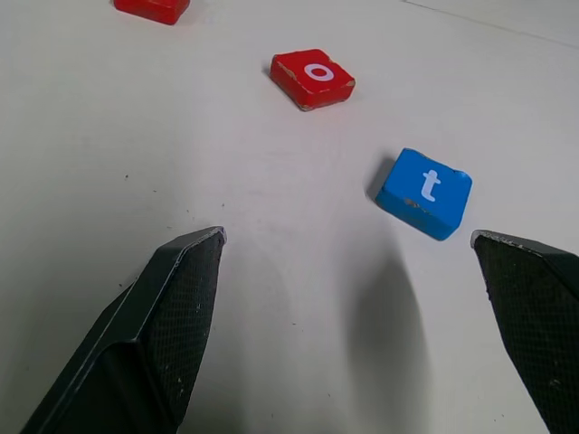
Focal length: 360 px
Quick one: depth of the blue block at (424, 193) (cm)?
The estimated depth of the blue block at (424, 193) from the camera is 13.7 cm.
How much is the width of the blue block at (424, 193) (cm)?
Measured across, the blue block at (424, 193) comes to 3.1 cm.
